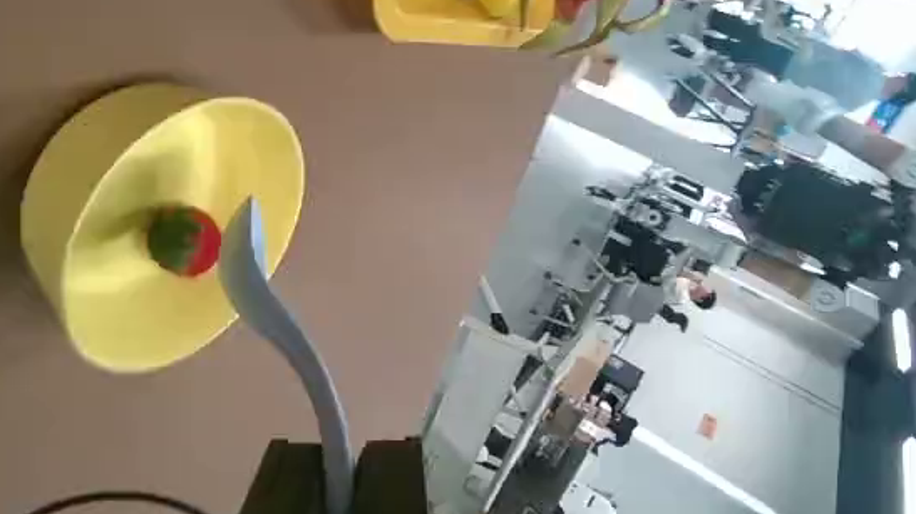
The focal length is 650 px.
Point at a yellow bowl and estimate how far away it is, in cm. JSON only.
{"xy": [116, 297], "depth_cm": 28.1}
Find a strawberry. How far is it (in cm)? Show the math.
Location: (185, 240)
Endpoints: (183, 206), (183, 277)
Span in pixels = 277 - 206 = 71 px
True span: about 3.1 cm
Depth = focal length * true span / span in pixels = 650 * 3.1 / 71 = 28.4 cm
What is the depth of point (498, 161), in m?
0.638
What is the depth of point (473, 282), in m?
0.784
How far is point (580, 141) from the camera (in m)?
4.361
